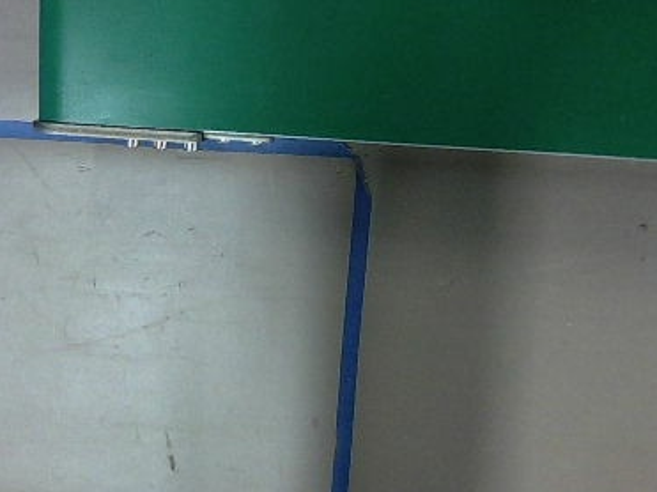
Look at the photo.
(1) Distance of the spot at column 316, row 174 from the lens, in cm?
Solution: Roughly 46.1 cm from the viewpoint.
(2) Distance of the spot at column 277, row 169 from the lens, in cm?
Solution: Roughly 45.9 cm from the viewpoint.
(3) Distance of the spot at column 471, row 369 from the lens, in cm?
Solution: Roughly 48.9 cm from the viewpoint.
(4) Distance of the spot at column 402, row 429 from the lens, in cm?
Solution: Roughly 49.4 cm from the viewpoint.
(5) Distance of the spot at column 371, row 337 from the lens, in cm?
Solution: Roughly 48.2 cm from the viewpoint.
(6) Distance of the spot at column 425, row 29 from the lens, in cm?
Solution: Roughly 38.1 cm from the viewpoint.
